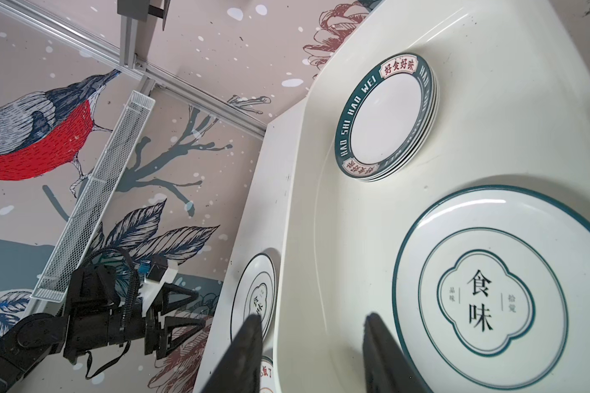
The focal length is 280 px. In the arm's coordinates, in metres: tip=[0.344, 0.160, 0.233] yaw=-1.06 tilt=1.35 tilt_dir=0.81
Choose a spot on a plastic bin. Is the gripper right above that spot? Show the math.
Plastic bin: at (499, 27)
Going straight down, the gripper lands at: (554, 379)
Error right in the picture ≈ 0.104 m, ignoring height (the point only appears left of the landing spot because of the viewpoint)
Error up in the picture ≈ 0.308 m
Picture right, in the arm's axes = (cos(yaw), sin(yaw)) = (cos(-1.06), sin(-1.06)) = (0.489, -0.872)
Picture up, in the arm's axes = (-sin(yaw), cos(yaw)) = (0.872, 0.489)
Move = error right × picture right + error up × picture up = 0.104 × (0.489, -0.872) + 0.308 × (0.872, 0.489) = (0.319, 0.060) m
New position = tip + move = (0.344, 0.160) + (0.319, 0.060) = (0.663, 0.220) m
Length of the move = √(0.319² + 0.060²) = 0.325 m
Lined up (within 0.02 m)? 0.325 ≥ 0.02, so no
